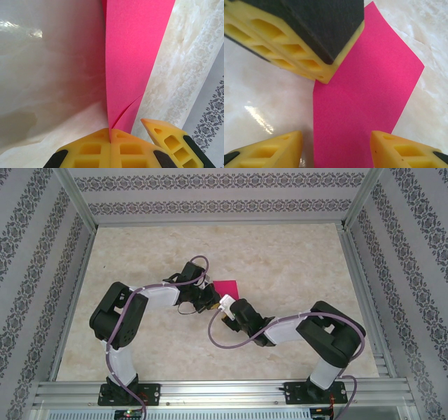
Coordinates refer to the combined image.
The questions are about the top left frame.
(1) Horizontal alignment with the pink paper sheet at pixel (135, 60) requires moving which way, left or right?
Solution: Right.
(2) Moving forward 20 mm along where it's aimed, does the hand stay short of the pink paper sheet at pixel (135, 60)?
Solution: Yes.
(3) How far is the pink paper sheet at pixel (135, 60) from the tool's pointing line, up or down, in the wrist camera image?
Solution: 38 mm up.
